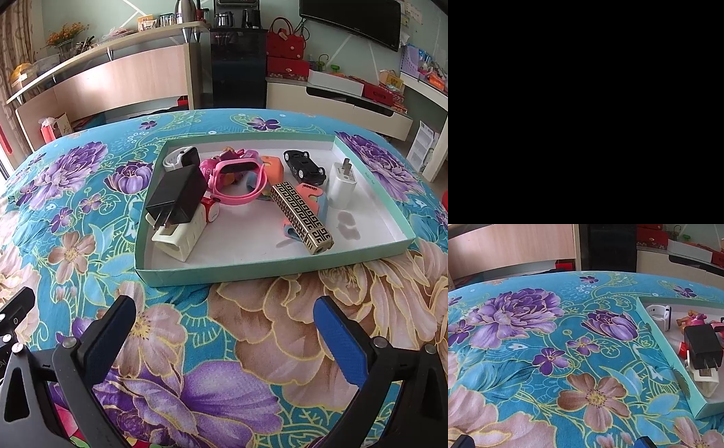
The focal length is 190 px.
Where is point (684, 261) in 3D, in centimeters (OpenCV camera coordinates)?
(80.4, -63.8, 132.4)

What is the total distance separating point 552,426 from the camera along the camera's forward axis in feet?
0.533

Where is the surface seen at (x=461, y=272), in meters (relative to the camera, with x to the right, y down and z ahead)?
(-1.036, -0.638, 1.369)

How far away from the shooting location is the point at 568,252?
1417 mm

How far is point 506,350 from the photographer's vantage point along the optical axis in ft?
0.833

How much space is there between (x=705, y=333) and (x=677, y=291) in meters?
0.273

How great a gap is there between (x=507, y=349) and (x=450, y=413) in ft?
0.396

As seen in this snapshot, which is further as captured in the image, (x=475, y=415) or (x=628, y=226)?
(x=628, y=226)

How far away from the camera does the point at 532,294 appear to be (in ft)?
1.326

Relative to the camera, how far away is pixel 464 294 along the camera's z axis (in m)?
0.444

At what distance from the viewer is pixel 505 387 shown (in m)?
0.200

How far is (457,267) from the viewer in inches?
52.47

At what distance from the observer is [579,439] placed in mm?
153

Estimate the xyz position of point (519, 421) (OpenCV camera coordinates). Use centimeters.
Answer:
(-6.4, 8.3, 16.4)

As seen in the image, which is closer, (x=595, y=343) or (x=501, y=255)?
(x=595, y=343)

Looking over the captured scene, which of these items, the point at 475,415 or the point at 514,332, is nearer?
the point at 475,415

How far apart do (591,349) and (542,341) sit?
72mm

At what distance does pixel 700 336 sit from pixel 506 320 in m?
0.303

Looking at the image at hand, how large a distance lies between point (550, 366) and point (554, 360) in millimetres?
11

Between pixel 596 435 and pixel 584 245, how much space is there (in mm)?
1538

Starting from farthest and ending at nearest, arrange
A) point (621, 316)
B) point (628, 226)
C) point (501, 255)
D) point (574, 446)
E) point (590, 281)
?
1. point (501, 255)
2. point (628, 226)
3. point (590, 281)
4. point (621, 316)
5. point (574, 446)

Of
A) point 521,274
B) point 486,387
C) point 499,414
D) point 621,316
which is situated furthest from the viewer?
point 521,274

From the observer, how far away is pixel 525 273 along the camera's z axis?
163.3cm
